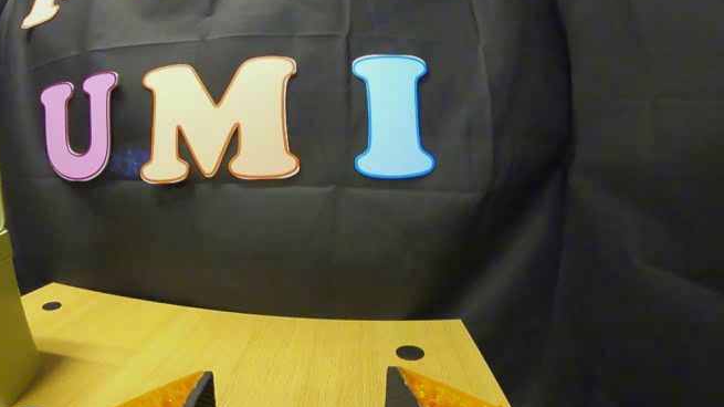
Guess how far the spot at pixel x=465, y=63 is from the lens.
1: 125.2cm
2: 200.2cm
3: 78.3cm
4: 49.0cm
3

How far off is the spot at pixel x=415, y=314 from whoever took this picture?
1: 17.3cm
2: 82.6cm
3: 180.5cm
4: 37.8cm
2

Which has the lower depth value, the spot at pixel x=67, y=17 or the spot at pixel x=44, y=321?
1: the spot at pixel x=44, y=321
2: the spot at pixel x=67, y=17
1

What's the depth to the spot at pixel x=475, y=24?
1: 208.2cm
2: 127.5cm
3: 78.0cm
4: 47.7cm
3

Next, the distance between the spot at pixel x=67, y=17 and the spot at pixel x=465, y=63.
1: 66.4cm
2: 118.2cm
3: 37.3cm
2

